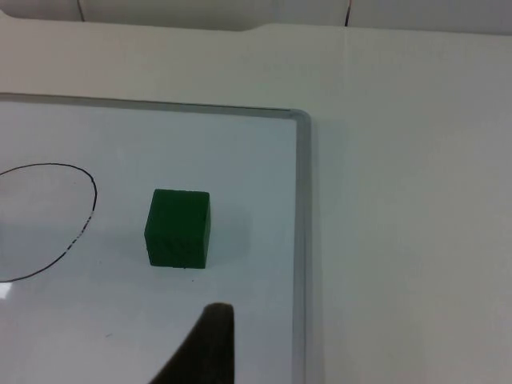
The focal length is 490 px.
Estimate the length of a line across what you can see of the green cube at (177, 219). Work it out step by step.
Actual span ≈ 6.9 cm
Opposite edges: (175, 267), (179, 190)
Apparent span = sqrt((179 - 175)^2 + (267 - 190)^2) = 77 px
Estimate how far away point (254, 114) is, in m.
0.575
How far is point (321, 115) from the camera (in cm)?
58.1
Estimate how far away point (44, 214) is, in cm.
47.1
